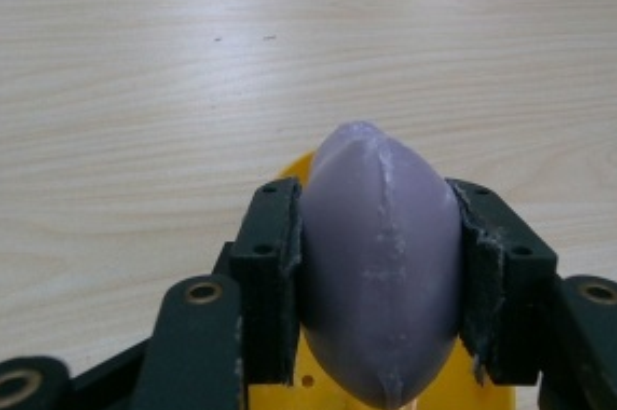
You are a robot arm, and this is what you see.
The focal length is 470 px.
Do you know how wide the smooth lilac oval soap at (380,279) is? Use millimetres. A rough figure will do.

Around 28 mm across.

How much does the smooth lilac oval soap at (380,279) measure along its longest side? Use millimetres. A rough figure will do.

Roughly 48 mm.

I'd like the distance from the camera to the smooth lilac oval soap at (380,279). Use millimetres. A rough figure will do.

Somewhere near 77 mm.

